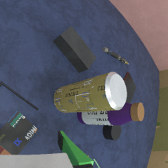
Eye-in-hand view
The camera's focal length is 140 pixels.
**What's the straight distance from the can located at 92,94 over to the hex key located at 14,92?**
~13.0 cm.

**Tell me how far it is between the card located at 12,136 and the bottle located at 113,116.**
~17.6 cm.

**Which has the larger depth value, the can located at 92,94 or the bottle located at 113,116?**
The bottle.

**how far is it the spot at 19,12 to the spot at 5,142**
~26.7 cm.

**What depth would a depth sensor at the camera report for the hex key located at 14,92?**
~22.0 cm.

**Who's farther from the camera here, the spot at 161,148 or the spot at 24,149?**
The spot at 161,148.

